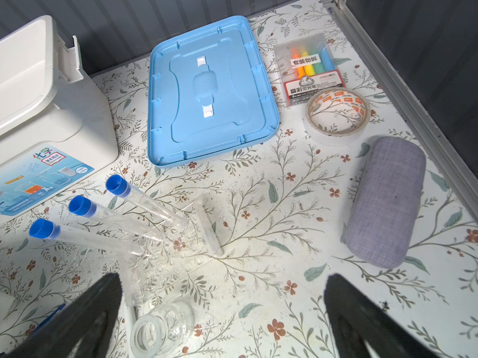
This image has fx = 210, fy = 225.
1. If this picture were projected onto a screen, which side would the small jar at (x=161, y=331) be on for the audience in front: left or right?
left
2. To bring the small jar at (x=161, y=331) and the gripper together by moving only the gripper, which way should it go in the camera view: left or right?
left
